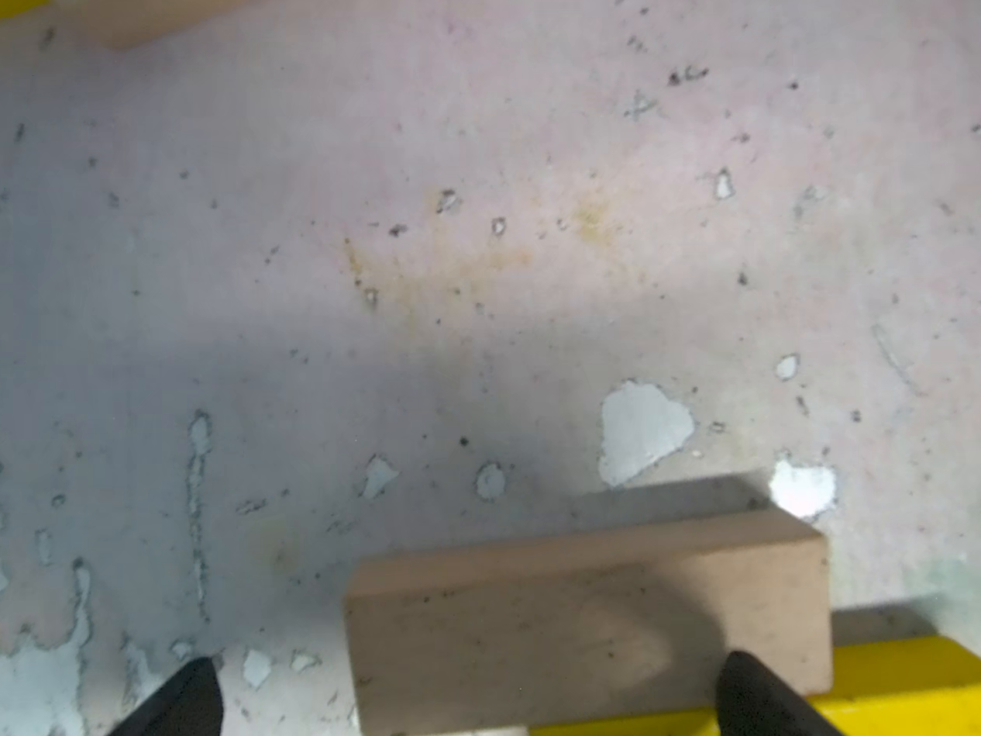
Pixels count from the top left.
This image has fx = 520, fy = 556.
Operator: Give the pixel coordinates of a tan block. If something is missing from the image, reply "absent".
Robot: <579, 618>
Operator: vertical gripper-frame offset to the yellow block at <908, 699> (centimetres)? If something is missing from the image, reply "absent".
Robot: down: 0.8 cm
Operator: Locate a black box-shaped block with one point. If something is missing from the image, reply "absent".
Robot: absent
